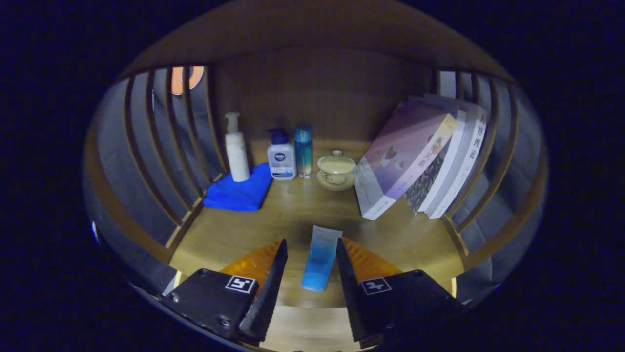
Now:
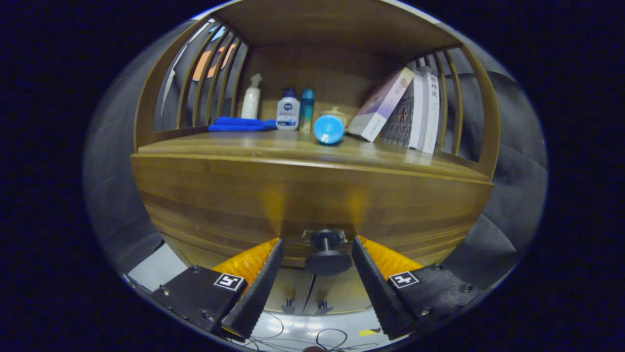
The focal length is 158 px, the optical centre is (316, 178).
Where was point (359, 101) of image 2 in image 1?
[369, 133]
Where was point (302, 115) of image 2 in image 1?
[299, 160]
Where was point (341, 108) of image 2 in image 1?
[346, 145]
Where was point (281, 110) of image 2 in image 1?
[272, 161]
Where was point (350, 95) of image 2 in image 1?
[358, 122]
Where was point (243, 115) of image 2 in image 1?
[233, 171]
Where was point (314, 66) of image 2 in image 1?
[305, 84]
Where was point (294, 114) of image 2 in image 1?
[289, 164]
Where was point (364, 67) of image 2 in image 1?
[378, 78]
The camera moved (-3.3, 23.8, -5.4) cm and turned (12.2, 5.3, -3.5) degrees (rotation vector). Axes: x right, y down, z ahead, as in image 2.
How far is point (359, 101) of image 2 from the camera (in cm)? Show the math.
In image 1: (369, 133)
Lens distortion: too large to triangulate
Estimated depth: about 42.6 cm
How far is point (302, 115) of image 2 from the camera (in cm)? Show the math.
In image 1: (299, 160)
Lens distortion: too large to triangulate
Estimated depth: about 41.8 cm
